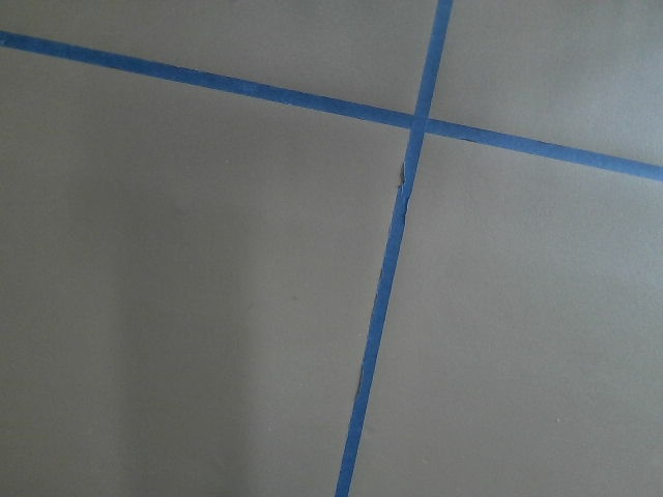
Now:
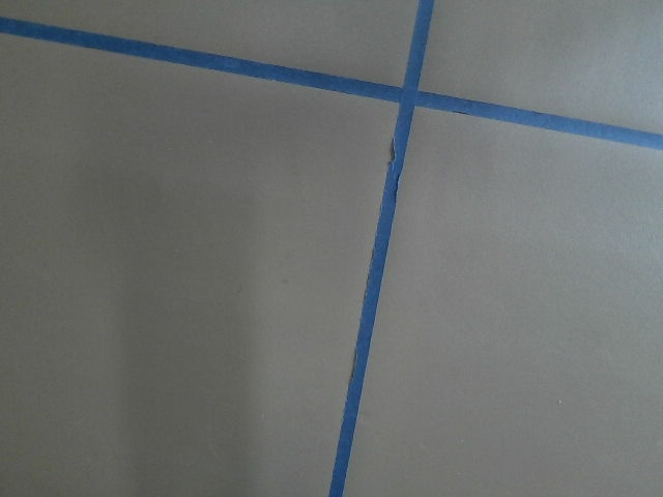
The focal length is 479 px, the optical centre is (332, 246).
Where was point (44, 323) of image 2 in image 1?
[57, 334]
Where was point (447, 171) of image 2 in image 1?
[454, 196]
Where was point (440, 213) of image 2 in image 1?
[447, 236]
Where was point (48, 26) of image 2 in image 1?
[72, 46]
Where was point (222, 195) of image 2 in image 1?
[236, 213]
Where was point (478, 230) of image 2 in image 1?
[482, 253]
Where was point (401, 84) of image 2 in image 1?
[412, 111]
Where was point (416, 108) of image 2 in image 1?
[426, 134]
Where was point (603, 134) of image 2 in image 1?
[604, 164]
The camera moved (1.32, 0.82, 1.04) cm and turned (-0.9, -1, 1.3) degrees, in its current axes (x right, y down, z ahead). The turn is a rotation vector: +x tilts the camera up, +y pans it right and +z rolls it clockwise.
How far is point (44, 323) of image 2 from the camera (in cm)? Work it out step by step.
Same point in image 1: (57, 334)
Lens distortion: small
With the camera's turn undone = (57, 334) rotated by (0.9, 1, -1.3) degrees = (71, 331)
Parallax in x = 71 − 44 = 27 px
Pixels from centre = 71 − 332 = -261 px
Depth = (focal length × move right − pixels from centre × move ahead) ÷ parallax = (479 × 1.32 − (-261) × 1.04) ÷ 27 = (632.28 − (-271.44)) ÷ 27 = 903.72 ÷ 27 = 33.5 cm
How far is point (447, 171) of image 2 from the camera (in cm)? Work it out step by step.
Same point in image 1: (454, 196)
Lens distortion: small
With the camera's turn undone = (454, 196) rotated by (0.9, 1, -1.3) degrees = (462, 185)
Parallax in x = 462 − 447 = 15 px
Pixels from centre = 462 − 332 = 130 px
Depth = (focal length × move right − pixels from centre × move ahead) ÷ parallax = (479 × 1.32 − 130 × 1.04) ÷ 15 = (632.28 − 135.2) ÷ 15 = 497.08 ÷ 15 = 33.1 cm
